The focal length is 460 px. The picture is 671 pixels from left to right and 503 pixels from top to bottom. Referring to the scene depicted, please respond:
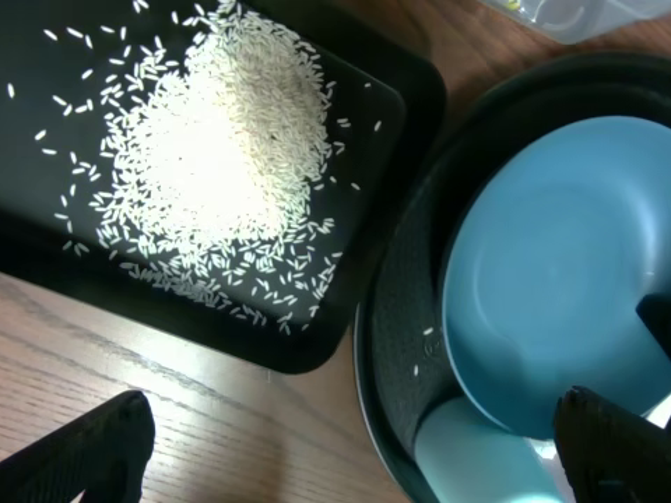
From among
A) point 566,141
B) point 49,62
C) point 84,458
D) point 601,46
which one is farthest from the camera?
point 601,46

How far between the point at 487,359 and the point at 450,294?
0.185 feet

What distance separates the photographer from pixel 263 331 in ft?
0.92

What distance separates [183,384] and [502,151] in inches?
9.86

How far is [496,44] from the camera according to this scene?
285 mm

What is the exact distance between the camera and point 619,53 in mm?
287

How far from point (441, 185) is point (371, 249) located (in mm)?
64

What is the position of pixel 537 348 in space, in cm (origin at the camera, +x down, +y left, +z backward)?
(7.0, -14.5, -31.9)

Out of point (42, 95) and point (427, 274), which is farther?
point (427, 274)

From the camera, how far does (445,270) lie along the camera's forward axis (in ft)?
0.91

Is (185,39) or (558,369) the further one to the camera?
(558,369)

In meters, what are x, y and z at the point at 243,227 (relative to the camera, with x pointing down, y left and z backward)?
(-0.014, 0.054, -0.271)

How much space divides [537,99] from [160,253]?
0.833 feet

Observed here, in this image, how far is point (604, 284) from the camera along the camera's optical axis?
1.050ft

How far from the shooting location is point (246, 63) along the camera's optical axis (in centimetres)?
25.7

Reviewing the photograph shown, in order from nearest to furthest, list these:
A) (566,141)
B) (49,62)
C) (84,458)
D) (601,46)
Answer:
1. (84,458)
2. (49,62)
3. (566,141)
4. (601,46)

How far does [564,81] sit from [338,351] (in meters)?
0.23

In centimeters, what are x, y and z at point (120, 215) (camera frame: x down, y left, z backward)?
(-2.0, 12.0, -25.8)

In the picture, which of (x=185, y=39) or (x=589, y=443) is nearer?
(x=589, y=443)

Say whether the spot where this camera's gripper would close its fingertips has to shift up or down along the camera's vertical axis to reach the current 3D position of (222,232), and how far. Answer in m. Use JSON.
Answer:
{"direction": "up", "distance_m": 0.045}

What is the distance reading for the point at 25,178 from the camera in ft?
0.81

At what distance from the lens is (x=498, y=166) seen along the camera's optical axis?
0.956 feet

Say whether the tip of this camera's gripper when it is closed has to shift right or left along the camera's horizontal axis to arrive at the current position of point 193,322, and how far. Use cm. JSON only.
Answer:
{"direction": "left", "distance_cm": 8.3}

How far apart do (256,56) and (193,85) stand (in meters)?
0.04

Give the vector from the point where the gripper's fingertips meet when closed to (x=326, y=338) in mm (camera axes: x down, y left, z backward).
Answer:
(17, 8, -172)

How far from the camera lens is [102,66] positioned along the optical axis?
24.6 centimetres

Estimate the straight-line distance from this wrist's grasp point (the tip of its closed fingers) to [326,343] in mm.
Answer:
171
